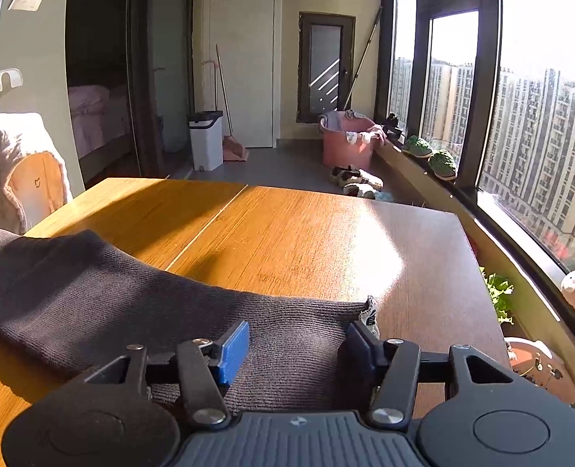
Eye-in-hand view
[INFO] pixel (274, 2) distance from viewpoint (centimetres): 177.4
[INFO] farther target (pixel (55, 335), pixel (440, 194)): pixel (440, 194)
[INFO] pixel (489, 119) depth value (centimetres): 97.3
[INFO] less depth (pixel (193, 135) vs pixel (340, 200)): pixel (340, 200)
[INFO] camera range to pixel (515, 158) (centimetres): 87.7
[INFO] d(pixel (193, 135), pixel (489, 119)) (centimetres): 163.4
[INFO] distance from pixel (440, 194) to pixel (55, 335) (centimetres): 141.4
